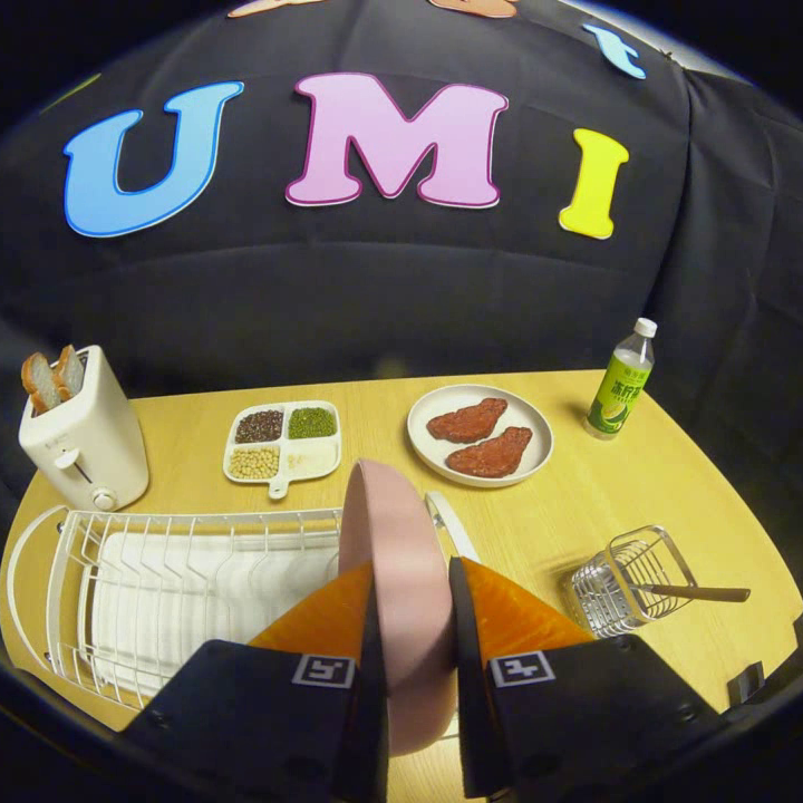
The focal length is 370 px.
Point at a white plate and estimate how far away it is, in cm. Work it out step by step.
Position in the image: (481, 435)
Endpoints: (408, 436), (552, 436)
Size in the image = 552 - 408 = 144 px
Physical size ≈ 19.9 cm
Distance = focal length × physical size / size in the image = 370 × 19.9 / 144 = 51.1 cm
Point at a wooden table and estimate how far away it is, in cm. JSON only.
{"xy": [592, 502], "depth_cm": 41.9}
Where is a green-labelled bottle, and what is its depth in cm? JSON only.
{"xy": [622, 386], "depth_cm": 45.3}
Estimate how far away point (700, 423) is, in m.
0.781
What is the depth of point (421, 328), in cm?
62.6
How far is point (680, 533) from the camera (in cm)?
36.7
